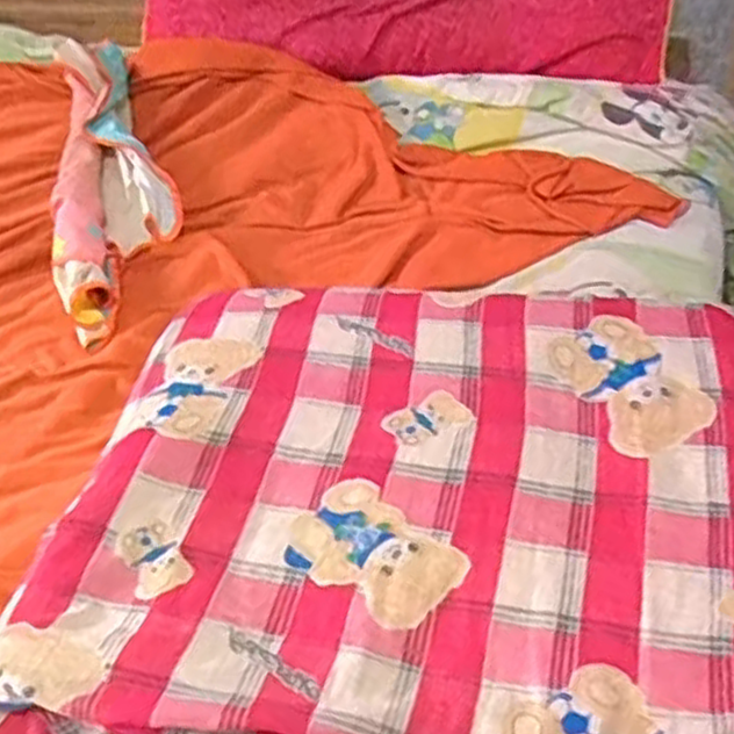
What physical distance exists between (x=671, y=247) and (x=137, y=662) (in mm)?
665

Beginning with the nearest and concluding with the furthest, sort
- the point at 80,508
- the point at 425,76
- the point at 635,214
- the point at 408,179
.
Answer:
the point at 80,508
the point at 635,214
the point at 408,179
the point at 425,76

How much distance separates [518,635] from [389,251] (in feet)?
1.706

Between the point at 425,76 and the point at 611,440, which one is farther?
the point at 425,76

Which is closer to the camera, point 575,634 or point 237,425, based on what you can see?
point 575,634

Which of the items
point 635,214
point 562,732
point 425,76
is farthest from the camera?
point 425,76

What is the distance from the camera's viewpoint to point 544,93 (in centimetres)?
105.7

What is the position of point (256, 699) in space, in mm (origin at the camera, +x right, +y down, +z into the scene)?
(-64, 193, 492)

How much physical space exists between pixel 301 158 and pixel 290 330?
0.412 metres

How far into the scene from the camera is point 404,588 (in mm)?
543

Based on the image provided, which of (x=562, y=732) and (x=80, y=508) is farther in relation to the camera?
(x=80, y=508)

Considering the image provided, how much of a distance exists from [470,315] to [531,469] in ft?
0.524

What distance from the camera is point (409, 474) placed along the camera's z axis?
0.605m

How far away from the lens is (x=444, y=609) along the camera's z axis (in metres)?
0.536

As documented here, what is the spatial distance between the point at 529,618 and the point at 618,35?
32.06 inches

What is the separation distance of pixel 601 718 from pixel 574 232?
1.874 feet

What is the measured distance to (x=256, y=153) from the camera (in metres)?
1.068

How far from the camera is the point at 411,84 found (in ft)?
3.713

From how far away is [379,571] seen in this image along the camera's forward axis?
0.552 m

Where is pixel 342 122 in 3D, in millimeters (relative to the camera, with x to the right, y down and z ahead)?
(-32, -311, 1088)

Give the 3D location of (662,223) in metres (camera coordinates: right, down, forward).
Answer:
(0.318, -0.154, 0.918)

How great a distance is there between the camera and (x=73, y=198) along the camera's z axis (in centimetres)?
100.4

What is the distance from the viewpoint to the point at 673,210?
922mm
